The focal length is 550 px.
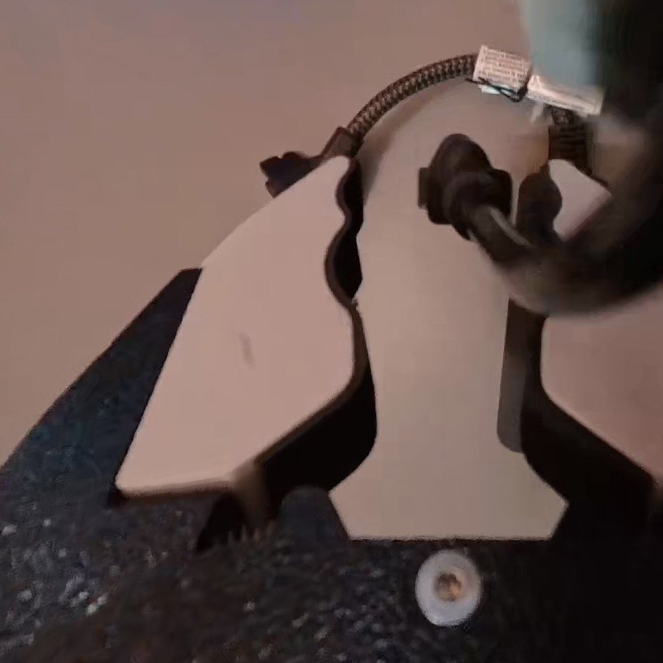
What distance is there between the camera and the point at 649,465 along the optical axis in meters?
0.06

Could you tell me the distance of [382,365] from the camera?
0.27 m

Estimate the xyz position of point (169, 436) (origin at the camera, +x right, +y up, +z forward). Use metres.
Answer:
(-0.018, -0.011, 0.076)

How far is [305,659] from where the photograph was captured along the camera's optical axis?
5.3 centimetres

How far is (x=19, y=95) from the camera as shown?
31.6 centimetres

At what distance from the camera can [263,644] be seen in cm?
5.5

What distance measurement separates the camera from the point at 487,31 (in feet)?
0.72

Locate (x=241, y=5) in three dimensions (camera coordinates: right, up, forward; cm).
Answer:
(-4.5, 16.3, 26.0)

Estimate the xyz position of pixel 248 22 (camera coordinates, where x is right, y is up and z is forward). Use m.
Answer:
(-0.041, 0.155, 0.260)

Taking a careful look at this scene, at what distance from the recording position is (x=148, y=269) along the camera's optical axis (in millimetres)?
309

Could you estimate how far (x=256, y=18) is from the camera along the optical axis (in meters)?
0.26

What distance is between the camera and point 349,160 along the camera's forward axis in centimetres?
12.1

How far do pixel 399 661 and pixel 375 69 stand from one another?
24.4 centimetres
